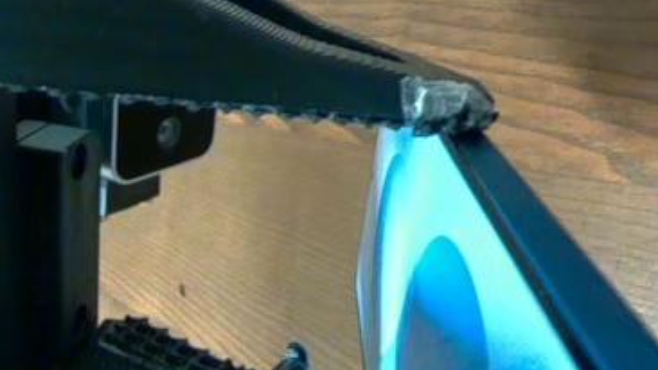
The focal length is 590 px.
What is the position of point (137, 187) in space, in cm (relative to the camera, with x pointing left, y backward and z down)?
(5.4, -17.8, 0.1)

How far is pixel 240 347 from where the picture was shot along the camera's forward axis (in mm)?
440

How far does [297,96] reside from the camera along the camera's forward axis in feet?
0.25

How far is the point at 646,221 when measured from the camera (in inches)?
9.16

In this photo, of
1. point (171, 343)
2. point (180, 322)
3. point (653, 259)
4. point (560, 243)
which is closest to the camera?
point (560, 243)

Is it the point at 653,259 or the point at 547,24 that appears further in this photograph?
the point at 547,24

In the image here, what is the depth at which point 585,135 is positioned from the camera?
0.853ft

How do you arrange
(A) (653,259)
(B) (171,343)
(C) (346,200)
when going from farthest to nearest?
(C) (346,200), (A) (653,259), (B) (171,343)

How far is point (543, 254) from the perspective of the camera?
0.06m

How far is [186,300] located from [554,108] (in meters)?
0.35

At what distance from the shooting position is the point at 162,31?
69mm

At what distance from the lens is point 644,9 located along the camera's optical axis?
24.7 cm

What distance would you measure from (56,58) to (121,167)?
9.8 cm

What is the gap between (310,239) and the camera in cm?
39.8

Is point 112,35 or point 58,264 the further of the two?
point 58,264

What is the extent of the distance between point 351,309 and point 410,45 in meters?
0.17

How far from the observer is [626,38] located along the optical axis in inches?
9.87

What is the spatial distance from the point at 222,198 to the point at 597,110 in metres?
0.32

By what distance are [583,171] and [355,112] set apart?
0.694ft

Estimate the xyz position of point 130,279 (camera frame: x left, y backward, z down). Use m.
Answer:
(0.187, -0.589, 0.091)

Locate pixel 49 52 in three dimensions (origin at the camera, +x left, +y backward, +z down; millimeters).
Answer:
(29, -66, -14)

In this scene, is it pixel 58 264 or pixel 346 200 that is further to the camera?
pixel 346 200

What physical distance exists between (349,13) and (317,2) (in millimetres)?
41
